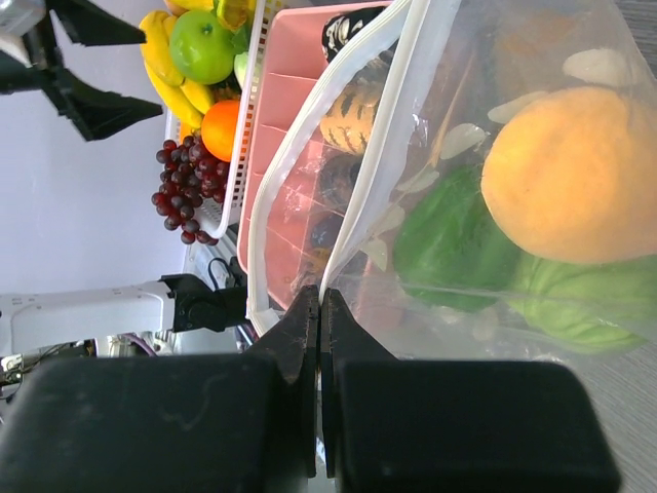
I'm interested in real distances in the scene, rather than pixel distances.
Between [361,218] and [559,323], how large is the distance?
0.235m

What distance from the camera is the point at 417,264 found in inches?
10.44

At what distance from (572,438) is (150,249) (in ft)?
2.991

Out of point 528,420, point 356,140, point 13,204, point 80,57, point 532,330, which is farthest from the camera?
point 13,204

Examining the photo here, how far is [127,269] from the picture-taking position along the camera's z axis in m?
0.842

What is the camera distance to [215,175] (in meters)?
0.528

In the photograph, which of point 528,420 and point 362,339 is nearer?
point 528,420

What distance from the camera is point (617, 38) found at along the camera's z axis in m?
0.265

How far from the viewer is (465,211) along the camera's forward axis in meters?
0.269

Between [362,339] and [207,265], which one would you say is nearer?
[362,339]

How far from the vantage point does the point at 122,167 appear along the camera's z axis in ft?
2.403

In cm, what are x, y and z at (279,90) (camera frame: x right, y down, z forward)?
(-5.9, -18.3, 47.2)

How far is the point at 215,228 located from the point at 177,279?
113 millimetres

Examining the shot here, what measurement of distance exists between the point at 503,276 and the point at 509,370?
0.901 ft

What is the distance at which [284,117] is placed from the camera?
0.489m

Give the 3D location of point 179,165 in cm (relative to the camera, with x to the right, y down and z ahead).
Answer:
(-22.2, -11.8, 58.9)

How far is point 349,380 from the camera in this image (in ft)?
0.118
